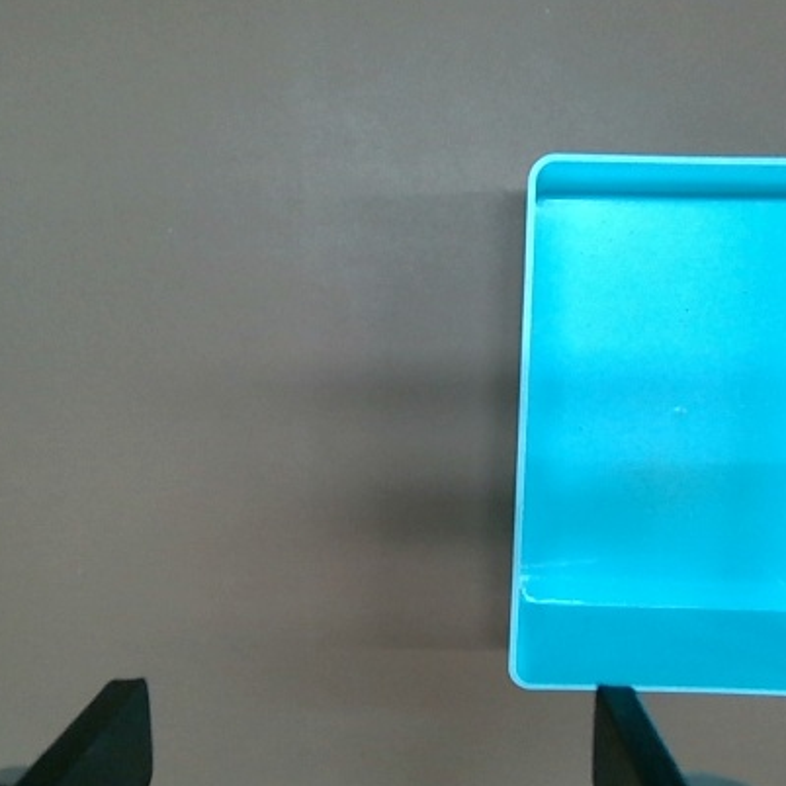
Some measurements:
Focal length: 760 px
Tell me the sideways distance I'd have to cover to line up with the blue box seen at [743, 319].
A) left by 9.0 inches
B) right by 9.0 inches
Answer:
B
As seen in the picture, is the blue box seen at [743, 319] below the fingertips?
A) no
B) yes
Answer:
A
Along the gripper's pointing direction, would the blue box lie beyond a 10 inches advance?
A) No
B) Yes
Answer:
B
